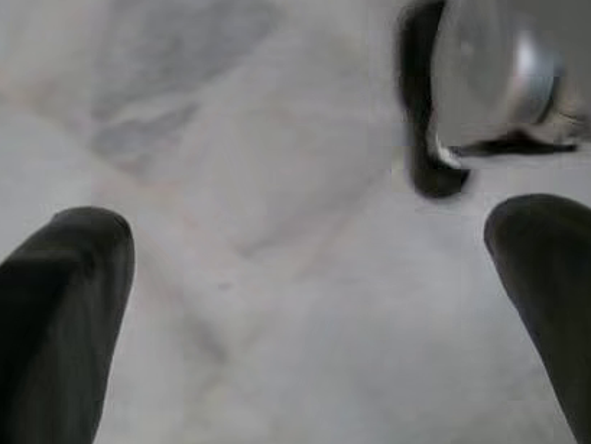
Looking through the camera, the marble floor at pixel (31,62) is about 63 cm away.
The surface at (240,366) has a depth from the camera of 71 cm.
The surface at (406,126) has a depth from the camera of 59 cm.
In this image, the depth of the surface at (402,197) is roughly 61 cm.
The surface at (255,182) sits 63 cm from the camera.
